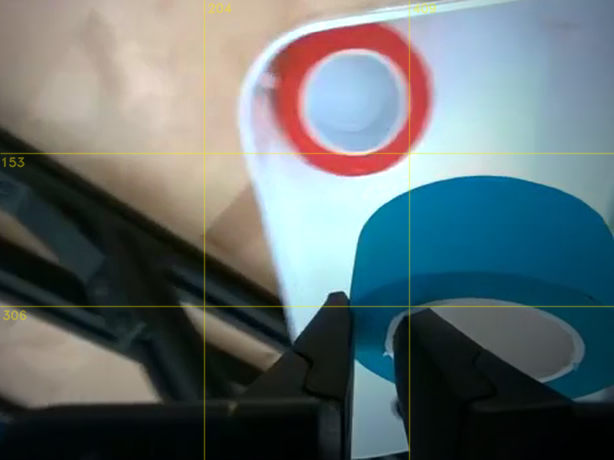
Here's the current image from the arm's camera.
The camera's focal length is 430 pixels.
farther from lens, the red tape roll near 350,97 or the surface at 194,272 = surface at 194,272
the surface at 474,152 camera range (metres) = 0.21
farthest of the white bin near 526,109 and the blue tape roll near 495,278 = white bin
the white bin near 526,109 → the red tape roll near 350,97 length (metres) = 0.08
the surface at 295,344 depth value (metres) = 0.08
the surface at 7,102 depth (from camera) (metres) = 0.19
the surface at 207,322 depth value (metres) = 0.26
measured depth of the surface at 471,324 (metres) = 0.10
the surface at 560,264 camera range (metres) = 0.08
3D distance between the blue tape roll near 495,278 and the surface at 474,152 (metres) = 0.15
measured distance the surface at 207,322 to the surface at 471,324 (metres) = 0.19
